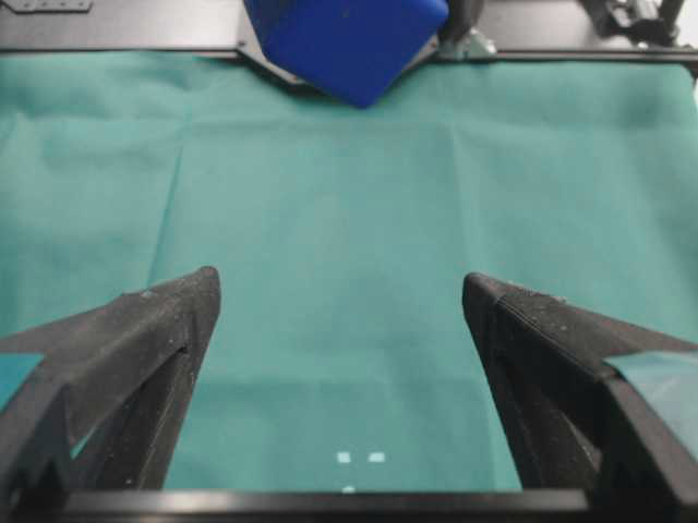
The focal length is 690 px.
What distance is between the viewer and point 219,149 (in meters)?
0.595

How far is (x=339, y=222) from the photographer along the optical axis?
1.781 ft

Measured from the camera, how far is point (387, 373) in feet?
1.511

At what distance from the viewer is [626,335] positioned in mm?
116

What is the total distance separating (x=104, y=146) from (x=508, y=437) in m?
0.532

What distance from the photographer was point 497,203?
556mm

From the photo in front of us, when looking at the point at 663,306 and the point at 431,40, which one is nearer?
the point at 663,306

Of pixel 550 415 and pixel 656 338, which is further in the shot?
pixel 550 415

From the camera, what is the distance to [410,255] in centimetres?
52.2

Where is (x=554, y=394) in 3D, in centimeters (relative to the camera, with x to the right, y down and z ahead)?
(3.7, 2.3, 11.9)

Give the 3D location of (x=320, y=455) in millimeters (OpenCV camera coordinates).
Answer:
(-11, 121, 425)

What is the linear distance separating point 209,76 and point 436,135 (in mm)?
221

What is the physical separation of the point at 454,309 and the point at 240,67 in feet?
1.071

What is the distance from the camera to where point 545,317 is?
0.124 meters

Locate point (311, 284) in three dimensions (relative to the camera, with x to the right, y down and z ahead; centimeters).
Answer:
(-1.9, 2.0, 50.6)

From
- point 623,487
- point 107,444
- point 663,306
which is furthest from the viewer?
point 663,306

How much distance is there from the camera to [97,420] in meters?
0.095

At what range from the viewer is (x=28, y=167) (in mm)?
583

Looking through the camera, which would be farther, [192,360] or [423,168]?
[423,168]

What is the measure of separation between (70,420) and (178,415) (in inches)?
1.97

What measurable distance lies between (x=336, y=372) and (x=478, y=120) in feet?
0.925

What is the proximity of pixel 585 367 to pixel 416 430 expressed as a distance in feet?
1.125

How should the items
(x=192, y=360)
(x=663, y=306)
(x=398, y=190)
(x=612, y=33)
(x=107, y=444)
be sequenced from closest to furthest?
(x=107, y=444)
(x=192, y=360)
(x=663, y=306)
(x=398, y=190)
(x=612, y=33)
